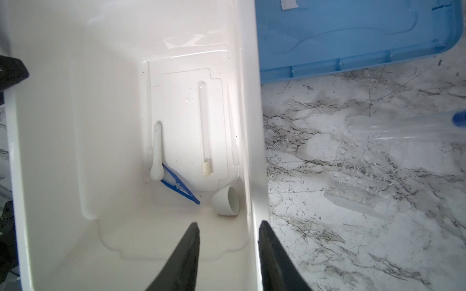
Query: Which side of the white pestle seen at 158,153 do I put my fingers on to slide it closer to the gripper, right or left, in the camera view?
a. right
b. left
Result: b
Query: If you flipped this picture across its horizontal axis, on which side of the white pestle seen at 158,153 would the flat blue lid seen at 353,37 be: right or left?
a. left
b. right
Result: b
Query: Would it be wrong to say the flat blue lid seen at 353,37 is in the right half of the picture?
a. yes
b. no
Result: b
Query: If your eyes travel up the frame, which of the flat blue lid seen at 353,37 or the white pestle seen at 158,153 is the final one they meet?
a. the flat blue lid
b. the white pestle
Result: a
